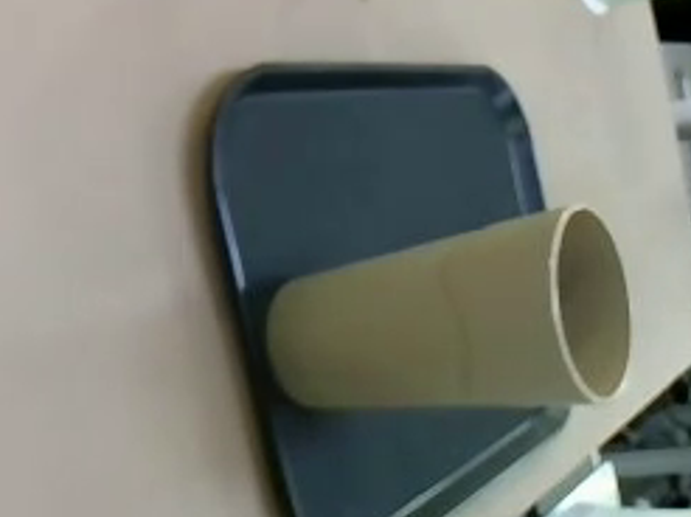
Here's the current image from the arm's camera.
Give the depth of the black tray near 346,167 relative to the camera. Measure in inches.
roughly 21.7 in
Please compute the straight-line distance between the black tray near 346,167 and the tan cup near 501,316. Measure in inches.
roughly 7.5 in
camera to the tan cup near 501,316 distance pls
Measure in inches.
roughly 16.0 in
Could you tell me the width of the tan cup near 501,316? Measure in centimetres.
roughly 7.1 cm
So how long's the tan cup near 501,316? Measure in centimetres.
roughly 17.0 cm
